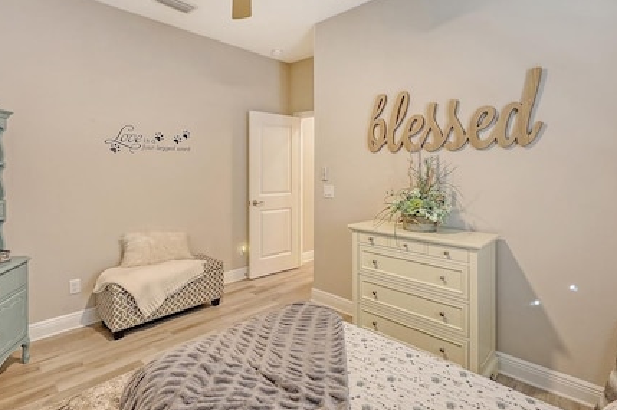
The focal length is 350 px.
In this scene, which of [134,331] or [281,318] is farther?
[134,331]

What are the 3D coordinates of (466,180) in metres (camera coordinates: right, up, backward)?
(1.12, 0.19, -2.54)

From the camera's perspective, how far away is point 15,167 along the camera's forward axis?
2487 mm

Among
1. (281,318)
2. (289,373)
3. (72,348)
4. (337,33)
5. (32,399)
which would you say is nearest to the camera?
(289,373)

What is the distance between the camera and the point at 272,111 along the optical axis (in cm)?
434

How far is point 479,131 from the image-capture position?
2.43 meters

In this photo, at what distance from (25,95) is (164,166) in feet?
4.08

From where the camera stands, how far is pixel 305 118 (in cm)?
498

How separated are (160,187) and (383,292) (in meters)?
2.31

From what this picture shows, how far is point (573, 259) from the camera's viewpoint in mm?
2184

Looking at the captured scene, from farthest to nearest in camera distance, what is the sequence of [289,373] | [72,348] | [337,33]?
[337,33], [72,348], [289,373]

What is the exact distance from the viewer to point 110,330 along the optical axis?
287cm

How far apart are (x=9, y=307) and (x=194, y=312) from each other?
1440mm

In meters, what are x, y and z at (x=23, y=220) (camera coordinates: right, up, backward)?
(-2.19, -0.11, -2.56)

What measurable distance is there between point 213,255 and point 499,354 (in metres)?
2.78

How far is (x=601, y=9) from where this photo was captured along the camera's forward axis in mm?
1936

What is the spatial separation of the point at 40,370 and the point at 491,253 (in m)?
3.09

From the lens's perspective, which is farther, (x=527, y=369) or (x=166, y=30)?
(x=166, y=30)

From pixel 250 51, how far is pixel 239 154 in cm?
127

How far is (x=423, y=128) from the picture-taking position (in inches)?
106

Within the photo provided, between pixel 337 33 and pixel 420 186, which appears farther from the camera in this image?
pixel 337 33

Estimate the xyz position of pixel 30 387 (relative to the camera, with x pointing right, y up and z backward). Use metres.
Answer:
(-1.73, -1.11, -2.17)

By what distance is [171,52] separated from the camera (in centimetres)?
329
